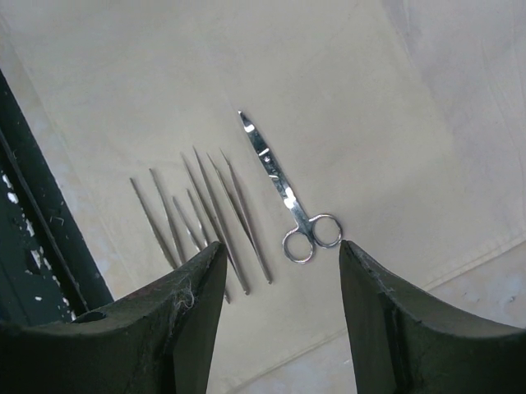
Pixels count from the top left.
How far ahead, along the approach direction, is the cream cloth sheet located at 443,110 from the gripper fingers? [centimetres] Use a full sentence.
Along the tool axis, the cream cloth sheet located at 443,110 sits beyond the tool tip by 16 cm.
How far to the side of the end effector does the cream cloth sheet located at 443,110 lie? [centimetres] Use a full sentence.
The left/right gap between the gripper fingers and the cream cloth sheet located at 443,110 measures 13 cm to the right.
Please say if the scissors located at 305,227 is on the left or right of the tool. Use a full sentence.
Horizontally, the scissors located at 305,227 is offset from the gripper to the right.
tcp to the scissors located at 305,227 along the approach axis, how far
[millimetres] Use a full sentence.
Counting only the direction the gripper points, the scissors located at 305,227 is ahead of the jaw tips by 92 mm.
